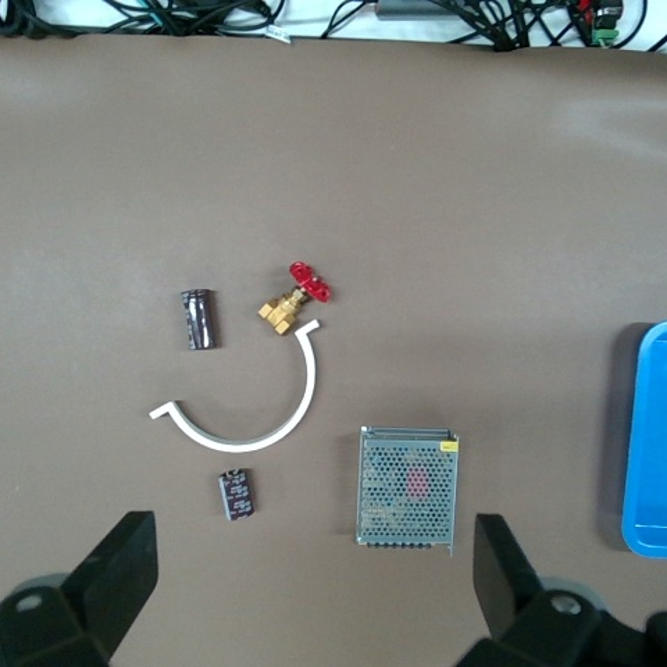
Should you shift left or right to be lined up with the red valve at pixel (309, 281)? left
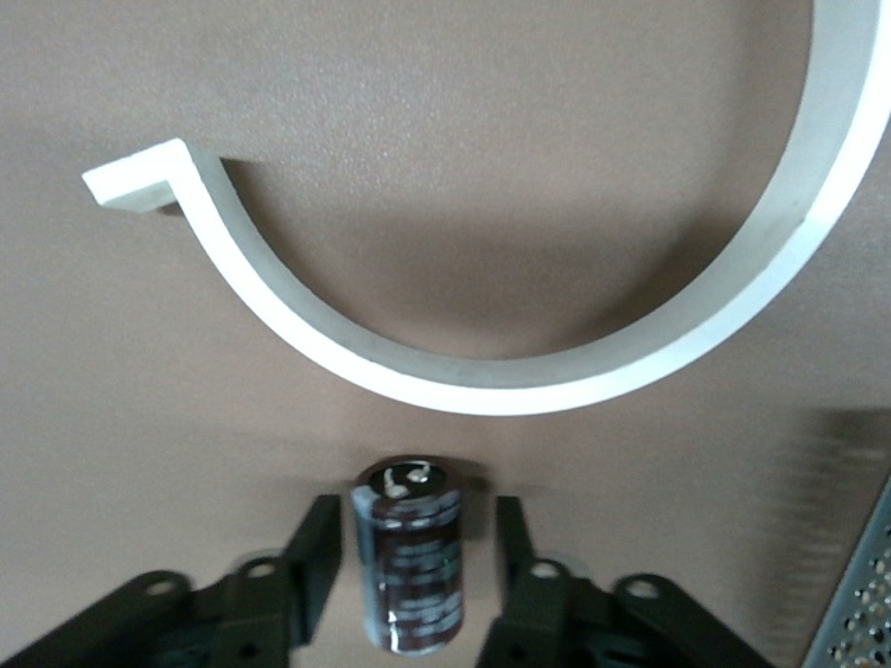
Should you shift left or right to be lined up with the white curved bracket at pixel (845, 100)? right
